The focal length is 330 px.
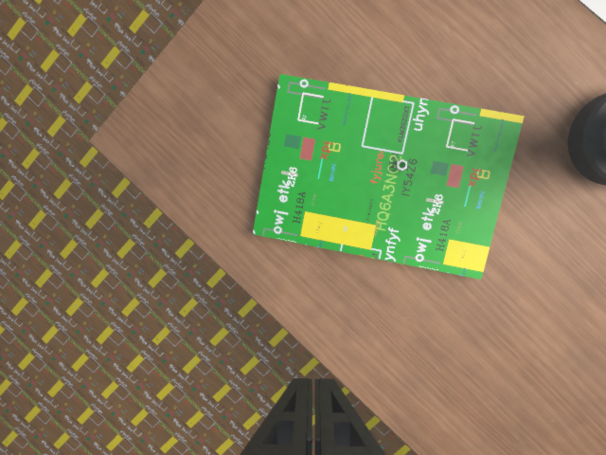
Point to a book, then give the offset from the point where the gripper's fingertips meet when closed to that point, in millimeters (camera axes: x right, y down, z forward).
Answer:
(362, 186), offset (56, -95, 223)

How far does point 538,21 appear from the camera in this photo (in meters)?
0.313

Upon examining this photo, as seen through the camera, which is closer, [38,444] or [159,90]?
[159,90]

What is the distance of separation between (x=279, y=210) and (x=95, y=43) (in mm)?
1262

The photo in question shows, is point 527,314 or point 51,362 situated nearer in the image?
point 527,314

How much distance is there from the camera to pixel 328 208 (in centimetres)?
33.7

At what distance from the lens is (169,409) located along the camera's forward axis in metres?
1.312

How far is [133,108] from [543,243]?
0.445 metres

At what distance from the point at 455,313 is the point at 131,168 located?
0.379m

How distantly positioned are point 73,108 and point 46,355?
97.0 cm

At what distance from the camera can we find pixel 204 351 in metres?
1.273

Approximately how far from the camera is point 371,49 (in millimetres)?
326

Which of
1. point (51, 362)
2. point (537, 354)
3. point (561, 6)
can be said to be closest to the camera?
point (561, 6)

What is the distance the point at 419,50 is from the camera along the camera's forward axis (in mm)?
323

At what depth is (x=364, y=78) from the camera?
329 mm

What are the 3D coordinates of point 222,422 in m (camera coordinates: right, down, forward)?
(-0.318, 0.765, 1.302)

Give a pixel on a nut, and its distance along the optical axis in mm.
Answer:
(403,168), 322 mm

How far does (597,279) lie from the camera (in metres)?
0.335

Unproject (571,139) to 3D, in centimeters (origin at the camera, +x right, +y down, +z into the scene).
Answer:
(25.8, -8.4, 31.8)
